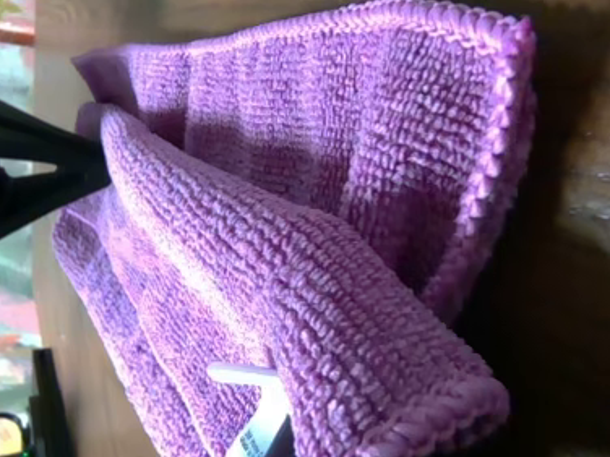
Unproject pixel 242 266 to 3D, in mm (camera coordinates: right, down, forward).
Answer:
(-11, 7, 95)

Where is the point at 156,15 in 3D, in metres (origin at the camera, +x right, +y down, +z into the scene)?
(-0.061, -0.088, 0.222)

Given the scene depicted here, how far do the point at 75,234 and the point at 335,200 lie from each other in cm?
21.1

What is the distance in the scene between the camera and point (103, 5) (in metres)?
0.329

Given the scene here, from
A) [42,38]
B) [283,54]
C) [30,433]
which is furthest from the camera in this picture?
[42,38]

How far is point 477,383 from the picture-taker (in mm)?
61

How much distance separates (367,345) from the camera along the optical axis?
68 millimetres

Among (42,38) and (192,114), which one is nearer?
(192,114)

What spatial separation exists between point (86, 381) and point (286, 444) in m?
0.387

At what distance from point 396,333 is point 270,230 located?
0.109 ft

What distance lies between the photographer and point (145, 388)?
0.167m

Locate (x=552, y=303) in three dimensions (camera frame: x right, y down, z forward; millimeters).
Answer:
(31, 9, 63)

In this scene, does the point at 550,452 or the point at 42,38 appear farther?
the point at 42,38

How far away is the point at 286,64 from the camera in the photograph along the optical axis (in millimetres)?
117

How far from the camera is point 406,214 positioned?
8.2 cm

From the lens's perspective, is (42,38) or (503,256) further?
(42,38)

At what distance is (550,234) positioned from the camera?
64 mm

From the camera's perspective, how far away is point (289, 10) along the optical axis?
0.400ft

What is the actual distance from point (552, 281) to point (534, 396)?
15mm

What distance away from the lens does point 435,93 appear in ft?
0.252

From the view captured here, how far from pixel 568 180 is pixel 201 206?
0.249 ft

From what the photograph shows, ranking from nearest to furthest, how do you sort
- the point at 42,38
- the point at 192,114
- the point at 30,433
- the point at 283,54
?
the point at 283,54
the point at 192,114
the point at 30,433
the point at 42,38

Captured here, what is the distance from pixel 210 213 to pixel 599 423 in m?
0.080
